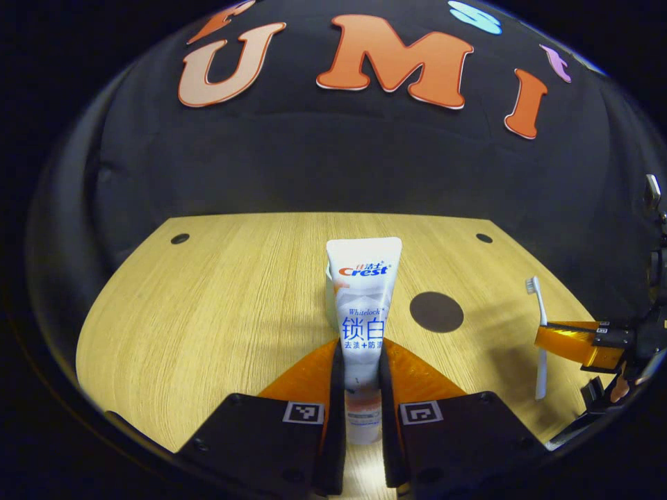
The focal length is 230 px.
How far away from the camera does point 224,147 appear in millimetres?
502

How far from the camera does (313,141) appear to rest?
1.661 ft

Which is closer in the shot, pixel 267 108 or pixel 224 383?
pixel 224 383

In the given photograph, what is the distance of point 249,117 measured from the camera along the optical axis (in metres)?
0.448

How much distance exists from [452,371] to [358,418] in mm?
152

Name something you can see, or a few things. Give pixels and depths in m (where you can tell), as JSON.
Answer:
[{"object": "wooden desktop", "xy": [215, 312], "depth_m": 0.268}, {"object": "brush", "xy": [542, 374]}, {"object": "dark round coaster", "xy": [436, 312], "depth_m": 0.281}, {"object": "white toothpaste tube", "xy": [363, 305], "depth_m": 0.119}]

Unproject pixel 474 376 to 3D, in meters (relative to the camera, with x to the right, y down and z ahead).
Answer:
(0.161, 0.172, 0.184)

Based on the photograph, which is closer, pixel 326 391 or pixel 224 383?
pixel 326 391

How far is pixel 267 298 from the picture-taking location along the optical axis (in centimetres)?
30.1

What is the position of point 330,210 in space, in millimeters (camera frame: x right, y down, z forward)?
(-10, -128, 621)

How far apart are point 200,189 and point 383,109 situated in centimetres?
57.1

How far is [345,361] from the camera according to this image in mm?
119

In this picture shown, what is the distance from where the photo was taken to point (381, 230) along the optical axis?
509 mm

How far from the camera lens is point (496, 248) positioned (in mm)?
452

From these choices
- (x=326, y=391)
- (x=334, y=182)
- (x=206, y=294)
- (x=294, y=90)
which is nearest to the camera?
(x=326, y=391)

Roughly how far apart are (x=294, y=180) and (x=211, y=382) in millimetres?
546

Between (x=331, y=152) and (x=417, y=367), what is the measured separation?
1.840 ft

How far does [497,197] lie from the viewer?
1.884 feet
